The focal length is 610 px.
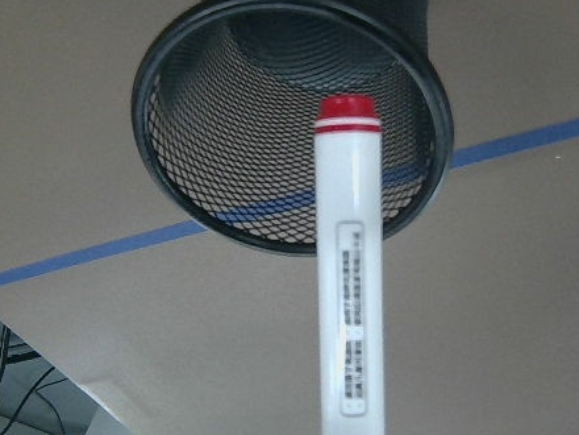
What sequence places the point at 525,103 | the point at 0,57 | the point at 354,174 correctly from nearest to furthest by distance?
1. the point at 354,174
2. the point at 525,103
3. the point at 0,57

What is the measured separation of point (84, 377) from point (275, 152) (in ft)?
1.063

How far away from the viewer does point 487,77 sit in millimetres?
261

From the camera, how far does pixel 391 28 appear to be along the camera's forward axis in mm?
151

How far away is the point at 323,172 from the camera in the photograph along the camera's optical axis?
0.395ft

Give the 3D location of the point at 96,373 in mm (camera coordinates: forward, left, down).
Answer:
(471, 147, 119)

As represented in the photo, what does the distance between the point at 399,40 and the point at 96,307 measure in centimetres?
32.5

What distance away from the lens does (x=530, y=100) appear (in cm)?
26.5

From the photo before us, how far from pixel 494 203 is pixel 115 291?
244 mm

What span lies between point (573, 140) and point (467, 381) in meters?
0.204

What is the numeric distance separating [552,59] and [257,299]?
0.731 feet

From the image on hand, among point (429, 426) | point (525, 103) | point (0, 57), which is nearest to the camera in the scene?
point (525, 103)

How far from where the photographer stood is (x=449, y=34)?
0.251 meters

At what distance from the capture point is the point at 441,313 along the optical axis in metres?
0.371

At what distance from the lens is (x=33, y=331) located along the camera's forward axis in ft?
1.447

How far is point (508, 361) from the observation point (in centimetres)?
39.4

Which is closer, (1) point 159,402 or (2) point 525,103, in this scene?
(2) point 525,103

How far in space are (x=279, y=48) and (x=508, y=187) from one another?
13.5 cm

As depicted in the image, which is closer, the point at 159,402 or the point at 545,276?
the point at 545,276

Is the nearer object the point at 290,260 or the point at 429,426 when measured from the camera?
the point at 290,260

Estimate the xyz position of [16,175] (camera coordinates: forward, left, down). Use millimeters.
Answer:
(342, 150, -23)

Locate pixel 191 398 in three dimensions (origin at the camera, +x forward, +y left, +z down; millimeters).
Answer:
(481, 77, 142)

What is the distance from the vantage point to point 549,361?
0.388 m
